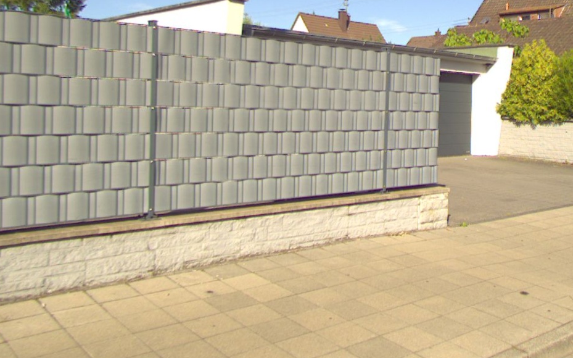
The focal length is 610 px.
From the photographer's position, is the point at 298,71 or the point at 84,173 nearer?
the point at 84,173

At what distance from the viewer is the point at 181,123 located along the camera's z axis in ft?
16.6

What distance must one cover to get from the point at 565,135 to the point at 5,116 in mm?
13106

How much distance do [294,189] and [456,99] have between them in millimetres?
10578

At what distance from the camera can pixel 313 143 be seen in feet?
19.2

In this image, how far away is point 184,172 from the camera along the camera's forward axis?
16.9 ft

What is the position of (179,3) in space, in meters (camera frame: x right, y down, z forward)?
(-1.84, -2.96, 10.86)

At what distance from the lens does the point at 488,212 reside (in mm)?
7736

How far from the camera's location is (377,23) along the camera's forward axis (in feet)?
198

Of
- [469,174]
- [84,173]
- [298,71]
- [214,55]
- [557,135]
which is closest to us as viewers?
[84,173]

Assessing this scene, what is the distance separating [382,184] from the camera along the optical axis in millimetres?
6387

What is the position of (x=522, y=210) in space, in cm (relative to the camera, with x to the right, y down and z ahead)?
(314, 42, 789)

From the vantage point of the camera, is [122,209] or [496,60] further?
[496,60]

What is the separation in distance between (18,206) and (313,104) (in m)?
2.58

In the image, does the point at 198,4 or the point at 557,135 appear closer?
the point at 198,4

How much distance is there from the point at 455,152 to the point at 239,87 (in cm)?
1121

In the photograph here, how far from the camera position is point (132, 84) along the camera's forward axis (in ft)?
15.8

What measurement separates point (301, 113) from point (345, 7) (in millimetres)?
53374

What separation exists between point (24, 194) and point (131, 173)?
2.37ft

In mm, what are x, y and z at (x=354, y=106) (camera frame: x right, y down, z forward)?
(692, -699, 6112)

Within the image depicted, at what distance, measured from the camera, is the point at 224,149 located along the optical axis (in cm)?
533

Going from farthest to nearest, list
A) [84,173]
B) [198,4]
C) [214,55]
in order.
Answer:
[198,4] → [214,55] → [84,173]

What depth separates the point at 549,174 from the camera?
11695 mm
